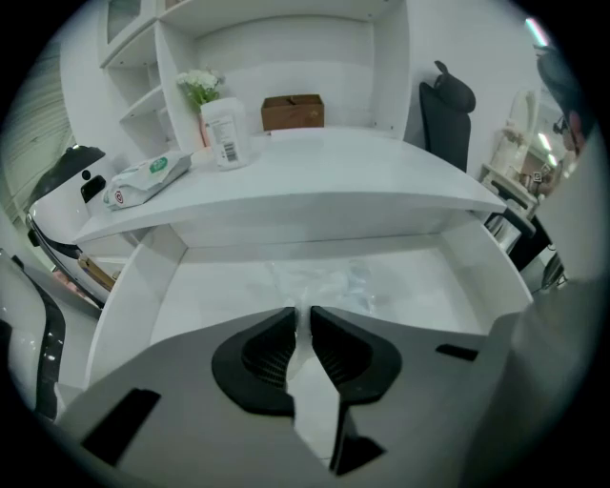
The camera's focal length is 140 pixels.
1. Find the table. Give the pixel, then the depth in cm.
(362,182), 12.1 centimetres
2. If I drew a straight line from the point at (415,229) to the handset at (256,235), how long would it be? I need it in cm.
Not in frame.
